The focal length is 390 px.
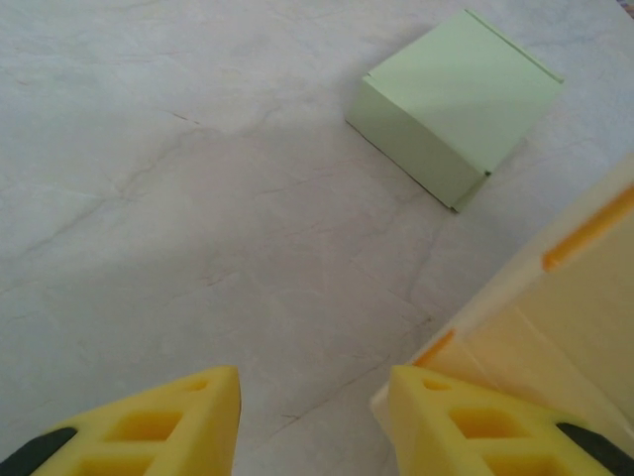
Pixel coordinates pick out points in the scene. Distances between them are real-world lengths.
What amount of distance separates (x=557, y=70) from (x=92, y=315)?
18.34 inches

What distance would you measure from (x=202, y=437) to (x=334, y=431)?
0.472 feet

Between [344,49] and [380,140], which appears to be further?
[344,49]

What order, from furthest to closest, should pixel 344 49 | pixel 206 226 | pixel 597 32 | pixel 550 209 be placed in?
1. pixel 597 32
2. pixel 344 49
3. pixel 550 209
4. pixel 206 226

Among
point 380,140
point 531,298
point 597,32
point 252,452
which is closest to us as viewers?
point 531,298

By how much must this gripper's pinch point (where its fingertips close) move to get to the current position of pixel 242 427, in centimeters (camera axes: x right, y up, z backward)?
(-3.3, -5.3, -8.8)

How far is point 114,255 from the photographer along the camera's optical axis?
0.658 feet

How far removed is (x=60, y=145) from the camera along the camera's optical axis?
22.0 cm

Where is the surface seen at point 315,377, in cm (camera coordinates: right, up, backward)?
(0.2, -7.1, -19.9)

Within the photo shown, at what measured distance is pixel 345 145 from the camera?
0.903 ft

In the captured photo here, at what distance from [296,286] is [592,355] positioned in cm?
16.4

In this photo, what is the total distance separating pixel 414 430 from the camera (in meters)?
0.072

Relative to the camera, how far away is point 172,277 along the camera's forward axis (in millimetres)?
203

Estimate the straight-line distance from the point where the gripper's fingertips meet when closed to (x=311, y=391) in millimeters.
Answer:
111

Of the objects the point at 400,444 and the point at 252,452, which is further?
the point at 252,452

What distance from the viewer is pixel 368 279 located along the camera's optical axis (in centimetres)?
23.2

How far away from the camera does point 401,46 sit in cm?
34.6

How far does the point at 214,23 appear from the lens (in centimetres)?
29.7

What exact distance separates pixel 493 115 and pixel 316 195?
0.449ft

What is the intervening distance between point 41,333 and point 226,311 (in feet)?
0.276

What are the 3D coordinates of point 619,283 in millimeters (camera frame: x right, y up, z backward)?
(49, -7, -61)

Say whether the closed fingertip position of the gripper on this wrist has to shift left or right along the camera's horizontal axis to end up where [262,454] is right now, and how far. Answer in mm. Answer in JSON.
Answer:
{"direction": "left", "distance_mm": 24}

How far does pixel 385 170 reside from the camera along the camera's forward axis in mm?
275

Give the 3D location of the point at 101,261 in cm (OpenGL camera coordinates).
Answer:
(-10.7, -1.1, -19.7)

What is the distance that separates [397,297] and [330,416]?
0.258 ft

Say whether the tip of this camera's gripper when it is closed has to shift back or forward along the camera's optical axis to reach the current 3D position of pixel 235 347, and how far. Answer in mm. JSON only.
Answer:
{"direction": "forward", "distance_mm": 103}

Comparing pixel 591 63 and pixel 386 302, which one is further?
pixel 591 63
